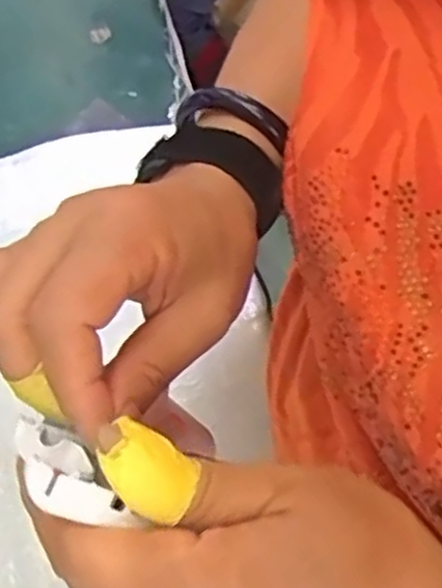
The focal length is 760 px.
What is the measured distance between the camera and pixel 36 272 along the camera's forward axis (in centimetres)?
23.6

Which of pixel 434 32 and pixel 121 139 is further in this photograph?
pixel 121 139

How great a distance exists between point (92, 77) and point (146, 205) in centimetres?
42.2

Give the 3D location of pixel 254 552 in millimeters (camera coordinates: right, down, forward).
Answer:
(9, 67, 209)

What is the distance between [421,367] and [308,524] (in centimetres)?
6.1

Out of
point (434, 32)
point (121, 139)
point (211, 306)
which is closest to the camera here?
point (434, 32)

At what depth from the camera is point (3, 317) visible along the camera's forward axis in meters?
0.231

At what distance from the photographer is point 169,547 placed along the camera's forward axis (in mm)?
211

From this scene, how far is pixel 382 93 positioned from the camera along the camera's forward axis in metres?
0.247

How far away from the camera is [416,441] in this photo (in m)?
0.238

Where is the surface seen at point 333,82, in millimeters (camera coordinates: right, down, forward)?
(39, -73, 255)

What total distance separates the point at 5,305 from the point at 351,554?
12.1 cm

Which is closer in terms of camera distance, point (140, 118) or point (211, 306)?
point (211, 306)

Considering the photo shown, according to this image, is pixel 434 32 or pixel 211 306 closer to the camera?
pixel 434 32

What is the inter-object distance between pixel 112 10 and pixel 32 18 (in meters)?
0.073

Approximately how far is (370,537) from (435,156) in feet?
0.375

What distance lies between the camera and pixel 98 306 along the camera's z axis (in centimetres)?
22.9

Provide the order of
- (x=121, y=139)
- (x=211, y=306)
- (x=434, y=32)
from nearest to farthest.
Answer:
(x=434, y=32) → (x=211, y=306) → (x=121, y=139)

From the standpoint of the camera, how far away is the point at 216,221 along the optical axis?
0.270m

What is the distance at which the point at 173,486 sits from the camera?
21.8 cm

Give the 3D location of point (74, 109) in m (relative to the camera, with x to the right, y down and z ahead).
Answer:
(-0.122, -0.154, 0.617)

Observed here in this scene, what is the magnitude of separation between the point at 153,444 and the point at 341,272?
86mm

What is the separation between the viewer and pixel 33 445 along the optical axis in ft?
0.790
